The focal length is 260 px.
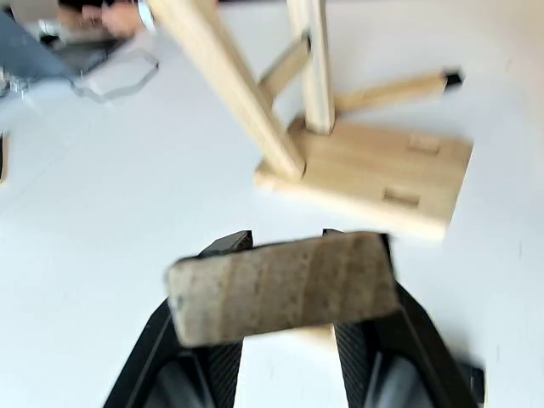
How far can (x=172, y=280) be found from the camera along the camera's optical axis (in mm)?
55

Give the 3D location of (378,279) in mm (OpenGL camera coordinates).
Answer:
(21, -12, -54)

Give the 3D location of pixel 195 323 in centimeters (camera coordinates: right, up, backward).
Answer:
(-1.8, -2.2, -5.4)

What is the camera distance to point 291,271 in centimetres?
5.4

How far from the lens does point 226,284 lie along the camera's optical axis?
2.11 inches

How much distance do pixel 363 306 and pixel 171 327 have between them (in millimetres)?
43

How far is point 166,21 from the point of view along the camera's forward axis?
18.8 cm

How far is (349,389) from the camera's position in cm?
7.7

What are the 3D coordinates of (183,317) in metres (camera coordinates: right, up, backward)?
(-0.020, -0.020, -0.054)

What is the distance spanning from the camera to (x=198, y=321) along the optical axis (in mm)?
54

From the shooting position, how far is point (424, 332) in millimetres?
57

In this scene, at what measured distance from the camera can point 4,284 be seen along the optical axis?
0.36 m

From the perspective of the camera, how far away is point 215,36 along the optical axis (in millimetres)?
189
